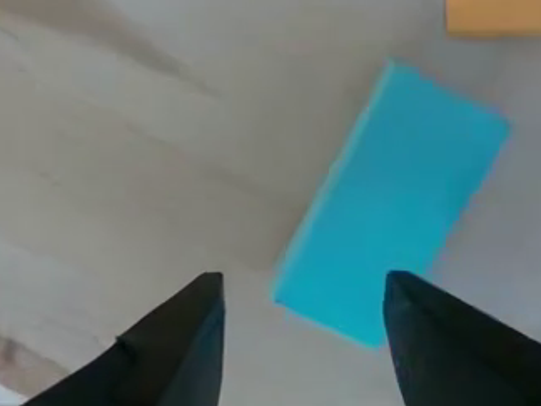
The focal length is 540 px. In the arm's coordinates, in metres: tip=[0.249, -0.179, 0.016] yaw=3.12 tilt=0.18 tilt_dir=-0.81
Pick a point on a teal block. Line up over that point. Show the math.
Teal block: at (419, 151)
Going straight down, the gripper lands at: (315, 273)
Error right in the image ≈ 0.022 m
Error up in the image ≈ 0.027 m
Image right, in the arm's axes = (cos(yaw), sin(yaw)) = (cos(3.12), sin(3.12)) = (-1.000, 0.022)
Image up, in the arm's axes = (-sin(yaw), cos(yaw)) = (-0.022, -1.000)
Move = error right × image right + error up × image up = 0.022 × (-1.000, 0.022) + 0.027 × (-0.022, -1.000) = (-0.023, -0.027) m
New position = tip + move = (0.249, -0.179) + (-0.023, -0.027) = (0.226, -0.206) m
Length of the move = √((-0.023)² + (-0.027)²) = 0.035 m
Lined up to begin with (within 0.02 m)? 0.035 ≥ 0.02, so no
